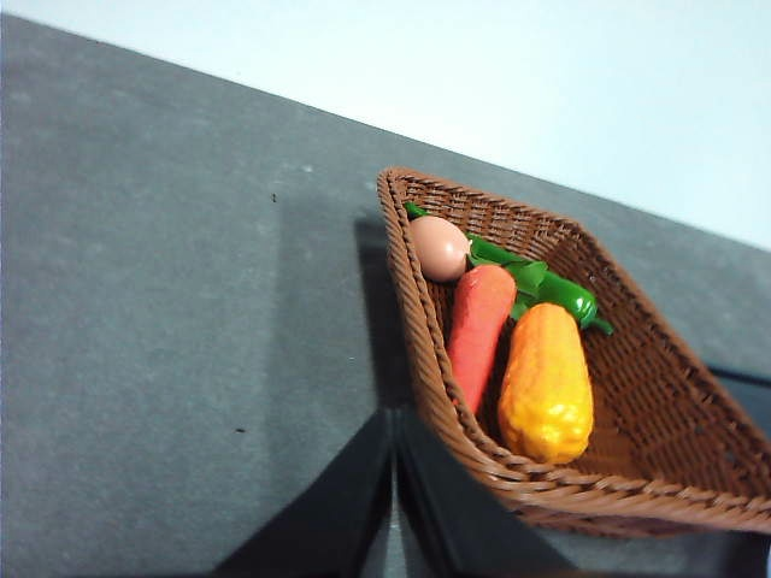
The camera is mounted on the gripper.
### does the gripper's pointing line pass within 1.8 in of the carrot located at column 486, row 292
no

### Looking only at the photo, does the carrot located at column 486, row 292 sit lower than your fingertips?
No.

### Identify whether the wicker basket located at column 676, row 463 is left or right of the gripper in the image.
My answer: right.

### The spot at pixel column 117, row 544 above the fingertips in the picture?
No.

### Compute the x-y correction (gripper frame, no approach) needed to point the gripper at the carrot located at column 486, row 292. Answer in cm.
The sideways and vertical offset from the gripper's axis to the carrot located at column 486, row 292 is 5.7 cm right and 5.2 cm down.

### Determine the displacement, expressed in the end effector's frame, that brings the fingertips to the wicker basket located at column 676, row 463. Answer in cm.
Move the gripper 15.9 cm right, 13.1 cm down and 15.3 cm forward.

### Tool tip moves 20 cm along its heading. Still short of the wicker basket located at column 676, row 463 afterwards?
no

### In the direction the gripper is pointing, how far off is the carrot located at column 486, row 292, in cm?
Roughly 22.1 cm ahead of the tips.

